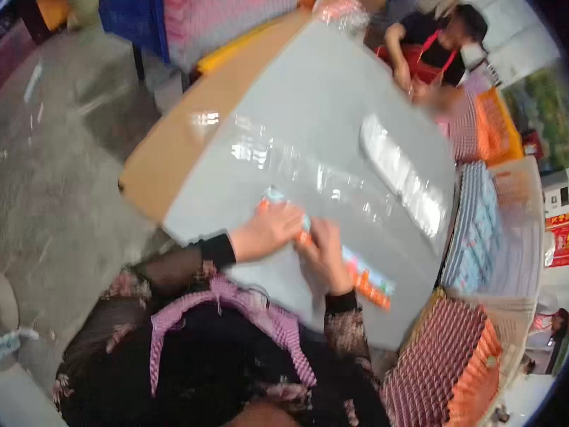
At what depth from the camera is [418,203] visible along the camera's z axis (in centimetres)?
63.7

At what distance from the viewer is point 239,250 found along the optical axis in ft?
1.263

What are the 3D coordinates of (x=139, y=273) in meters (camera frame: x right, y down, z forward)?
(-0.229, 0.099, 0.287)

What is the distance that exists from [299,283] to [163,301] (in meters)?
0.300

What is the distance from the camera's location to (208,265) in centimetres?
36.2

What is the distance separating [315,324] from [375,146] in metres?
0.520

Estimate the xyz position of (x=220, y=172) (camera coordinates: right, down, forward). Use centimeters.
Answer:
(-13.2, -8.5, 43.7)

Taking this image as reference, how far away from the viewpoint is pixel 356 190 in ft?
1.815

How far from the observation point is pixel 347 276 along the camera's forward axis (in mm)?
430

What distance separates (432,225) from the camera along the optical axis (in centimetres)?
62.6

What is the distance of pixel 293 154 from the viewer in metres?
0.504

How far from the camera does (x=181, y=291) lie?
1.069 feet

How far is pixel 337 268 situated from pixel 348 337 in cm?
14.6

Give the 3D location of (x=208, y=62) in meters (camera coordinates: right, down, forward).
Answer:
(-0.197, -0.417, 0.474)

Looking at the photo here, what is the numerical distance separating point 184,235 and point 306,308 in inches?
12.80

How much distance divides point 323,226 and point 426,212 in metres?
0.444

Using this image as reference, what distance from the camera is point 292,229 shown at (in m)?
0.417
